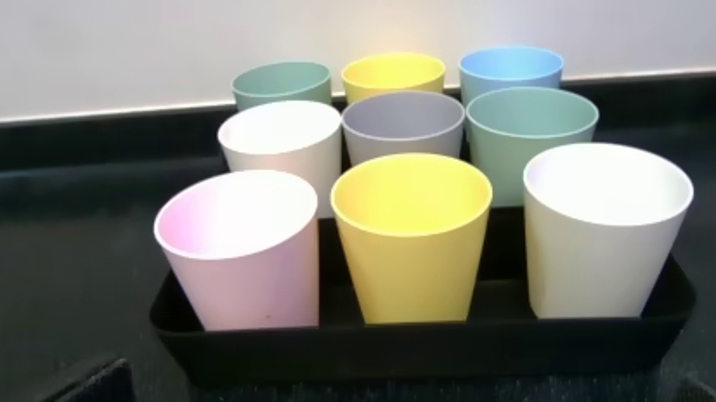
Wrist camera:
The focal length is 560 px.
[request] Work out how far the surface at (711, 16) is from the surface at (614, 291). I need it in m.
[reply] It comes to 0.319 meters.
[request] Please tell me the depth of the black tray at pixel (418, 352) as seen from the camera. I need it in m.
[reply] Close to 0.262 meters.
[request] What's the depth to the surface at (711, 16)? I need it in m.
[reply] Estimated at 0.442 meters.
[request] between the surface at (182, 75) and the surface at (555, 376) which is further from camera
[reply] The surface at (182, 75), it's more distant.
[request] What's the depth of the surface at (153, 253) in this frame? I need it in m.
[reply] Depth: 0.397 meters.
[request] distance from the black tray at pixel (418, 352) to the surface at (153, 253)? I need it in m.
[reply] Close to 0.221 meters.
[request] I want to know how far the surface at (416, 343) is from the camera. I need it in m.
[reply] The depth is 0.258 meters.
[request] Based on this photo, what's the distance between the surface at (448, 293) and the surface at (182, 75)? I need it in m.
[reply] My estimate is 0.332 meters.
